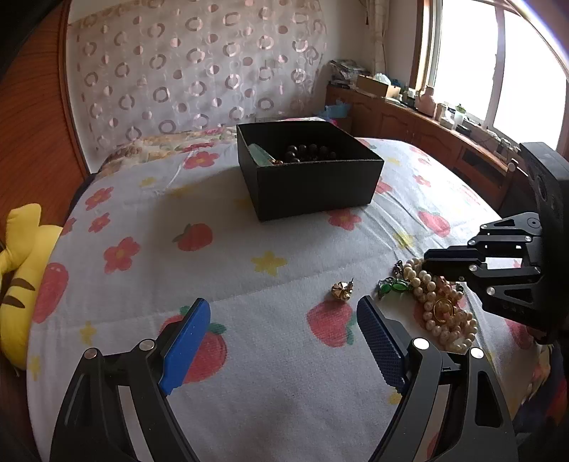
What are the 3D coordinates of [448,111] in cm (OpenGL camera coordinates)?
(121.4, 96.5, -104.7)

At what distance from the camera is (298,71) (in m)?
1.58

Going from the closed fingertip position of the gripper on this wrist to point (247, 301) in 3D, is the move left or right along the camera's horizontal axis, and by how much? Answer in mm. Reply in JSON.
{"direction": "left", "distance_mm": 25}

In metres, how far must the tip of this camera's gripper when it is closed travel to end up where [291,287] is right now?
0.02

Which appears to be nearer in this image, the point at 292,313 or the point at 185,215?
the point at 292,313

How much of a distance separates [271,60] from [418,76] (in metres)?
1.31

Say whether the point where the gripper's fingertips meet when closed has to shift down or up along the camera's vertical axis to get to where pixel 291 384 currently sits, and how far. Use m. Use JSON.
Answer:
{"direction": "down", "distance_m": 0.047}

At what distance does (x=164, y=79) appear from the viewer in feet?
4.05

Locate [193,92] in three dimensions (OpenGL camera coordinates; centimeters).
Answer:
(-77.6, 128.3, -143.7)

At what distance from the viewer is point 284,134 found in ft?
0.84

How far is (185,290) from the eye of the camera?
0.478 feet

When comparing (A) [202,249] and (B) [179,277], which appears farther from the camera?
(A) [202,249]

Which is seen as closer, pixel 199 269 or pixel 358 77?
pixel 199 269

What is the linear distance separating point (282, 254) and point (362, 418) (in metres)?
0.13

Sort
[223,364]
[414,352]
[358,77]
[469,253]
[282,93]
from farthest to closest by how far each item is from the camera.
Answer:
[282,93]
[358,77]
[469,253]
[223,364]
[414,352]

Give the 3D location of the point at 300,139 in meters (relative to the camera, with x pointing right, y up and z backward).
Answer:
(0.022, 0.135, -0.266)

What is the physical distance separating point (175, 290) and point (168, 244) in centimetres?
5.1

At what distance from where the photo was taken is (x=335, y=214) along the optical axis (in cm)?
21.2

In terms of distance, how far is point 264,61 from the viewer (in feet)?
4.73

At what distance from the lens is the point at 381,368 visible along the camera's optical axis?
7.6cm

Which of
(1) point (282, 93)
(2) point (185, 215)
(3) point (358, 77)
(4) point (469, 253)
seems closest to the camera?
(4) point (469, 253)

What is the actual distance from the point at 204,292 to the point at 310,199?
0.396ft

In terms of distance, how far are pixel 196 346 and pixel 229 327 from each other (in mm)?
42

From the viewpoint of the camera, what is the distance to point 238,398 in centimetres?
9.8

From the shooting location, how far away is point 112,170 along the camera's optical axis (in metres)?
0.76

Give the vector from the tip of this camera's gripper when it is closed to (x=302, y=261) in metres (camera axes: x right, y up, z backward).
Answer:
(0.015, 0.019, -0.040)

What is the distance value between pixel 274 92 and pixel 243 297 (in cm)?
210.2
